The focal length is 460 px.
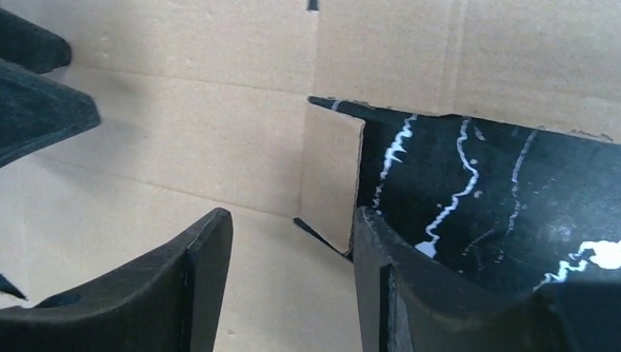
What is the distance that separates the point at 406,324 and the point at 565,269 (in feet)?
0.345

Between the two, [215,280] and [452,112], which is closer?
[215,280]

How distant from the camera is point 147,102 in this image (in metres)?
0.203

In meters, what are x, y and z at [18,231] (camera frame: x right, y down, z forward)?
(-0.171, 0.032, 0.266)

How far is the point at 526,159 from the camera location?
0.143 m

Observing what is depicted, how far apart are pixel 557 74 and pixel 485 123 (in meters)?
0.025

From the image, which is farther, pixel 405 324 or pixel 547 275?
pixel 547 275

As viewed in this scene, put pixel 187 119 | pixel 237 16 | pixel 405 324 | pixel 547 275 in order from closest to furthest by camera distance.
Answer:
pixel 405 324 < pixel 547 275 < pixel 237 16 < pixel 187 119

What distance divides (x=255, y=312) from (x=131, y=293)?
0.435ft

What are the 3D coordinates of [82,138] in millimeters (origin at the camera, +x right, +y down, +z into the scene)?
(-114, -19, 226)

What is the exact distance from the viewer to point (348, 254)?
177 millimetres

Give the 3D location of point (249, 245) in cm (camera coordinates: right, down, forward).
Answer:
(-2.6, 2.9, 19.6)

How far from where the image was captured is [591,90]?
13.2 cm

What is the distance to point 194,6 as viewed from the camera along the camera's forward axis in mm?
182

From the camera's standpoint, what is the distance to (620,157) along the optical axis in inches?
5.22

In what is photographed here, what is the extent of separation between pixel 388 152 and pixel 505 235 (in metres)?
0.048

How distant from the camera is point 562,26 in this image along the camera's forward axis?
131 mm

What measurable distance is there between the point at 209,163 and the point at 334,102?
2.49 inches

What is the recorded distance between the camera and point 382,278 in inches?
3.47

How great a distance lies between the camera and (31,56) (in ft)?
0.680

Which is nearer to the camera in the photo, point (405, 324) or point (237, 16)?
point (405, 324)

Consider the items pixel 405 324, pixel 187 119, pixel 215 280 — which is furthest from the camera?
pixel 187 119

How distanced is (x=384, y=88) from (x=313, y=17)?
0.037 m
